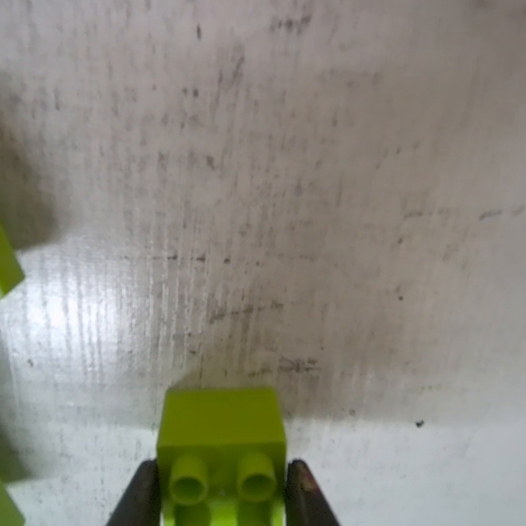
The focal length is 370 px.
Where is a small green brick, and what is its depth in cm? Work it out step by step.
Pixel: (222, 439)
Edges: (159, 471), (284, 469)
Apparent size = √((284 - 159)² + (471 - 469)²) = 125 px
True size ≈ 3.0 cm
Depth = focal length · true size / apparent size = 370 · 3.0 / 125 = 8.9 cm
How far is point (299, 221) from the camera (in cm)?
9.8
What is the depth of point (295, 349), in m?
0.11
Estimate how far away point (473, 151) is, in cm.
9.5
